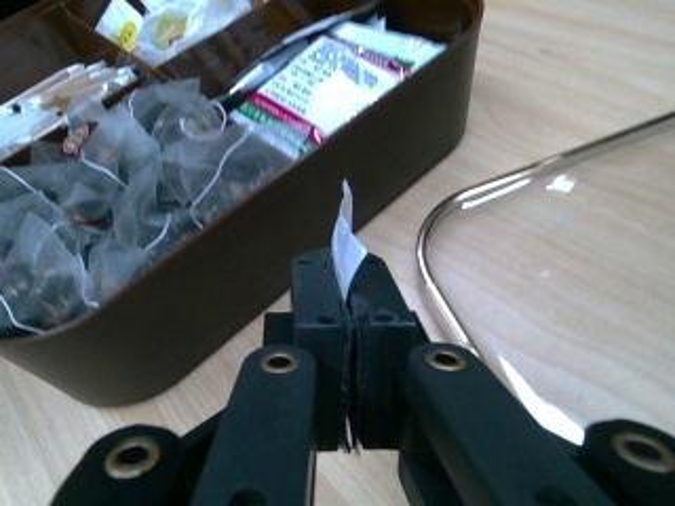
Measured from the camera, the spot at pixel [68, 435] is 175 millimetres away.
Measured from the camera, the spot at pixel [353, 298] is 88 millimetres away.
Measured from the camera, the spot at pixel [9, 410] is 184 millimetres away.
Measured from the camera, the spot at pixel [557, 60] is 279 millimetres away.
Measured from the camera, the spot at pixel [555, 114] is 252 millimetres away.
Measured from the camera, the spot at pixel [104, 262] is 154 millimetres away.
